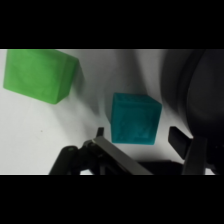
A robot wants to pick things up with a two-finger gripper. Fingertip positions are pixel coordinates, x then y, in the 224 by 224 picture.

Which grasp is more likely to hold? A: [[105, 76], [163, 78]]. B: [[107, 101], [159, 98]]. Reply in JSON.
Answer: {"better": "B", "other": "misses"}

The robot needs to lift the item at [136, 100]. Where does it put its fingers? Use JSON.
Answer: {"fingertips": [[105, 130], [158, 97]]}

